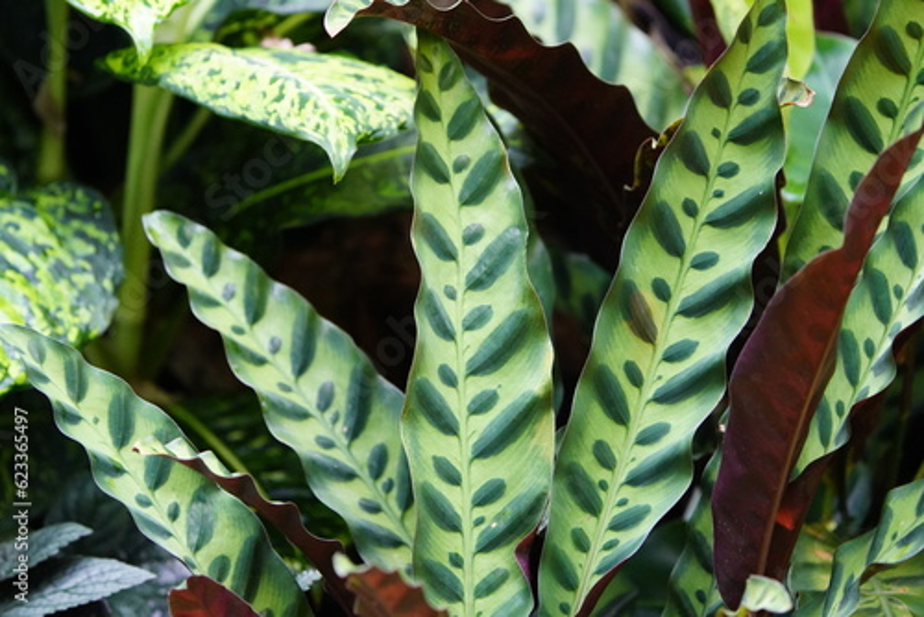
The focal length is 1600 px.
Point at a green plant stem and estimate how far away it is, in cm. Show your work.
Pixel: (133, 229)
Edge pixels: (122, 374), (152, 89)
Size in pixels = √((152 − 122)² + (374 − 89)²) = 287 px
Actual size ≈ 18.2 cm
Depth = focal length × actual size ÷ size in pixels = 1600 × 18.2 ÷ 287 = 101.5 cm
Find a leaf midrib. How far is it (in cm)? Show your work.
Pixel: (655, 355)
Edge pixels: (577, 610), (749, 45)
Size in pixels = √((749 − 577)² + (610 − 45)²) = 591 px
Actual size ≈ 26.7 cm
Depth = focal length × actual size ÷ size in pixels = 1600 × 26.7 ÷ 591 = 72.3 cm
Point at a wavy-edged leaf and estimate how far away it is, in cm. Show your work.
Pixel: (303, 387)
Edge pixels: (170, 213), (407, 568)
Size in pixels = √((407 − 170)² + (568 − 213)²) = 427 px
Actual size ≈ 20.5 cm
Depth = focal length × actual size ÷ size in pixels = 1600 × 20.5 ÷ 427 = 76.8 cm
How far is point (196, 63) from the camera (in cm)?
85.7
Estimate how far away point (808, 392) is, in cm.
67.2
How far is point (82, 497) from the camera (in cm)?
90.2
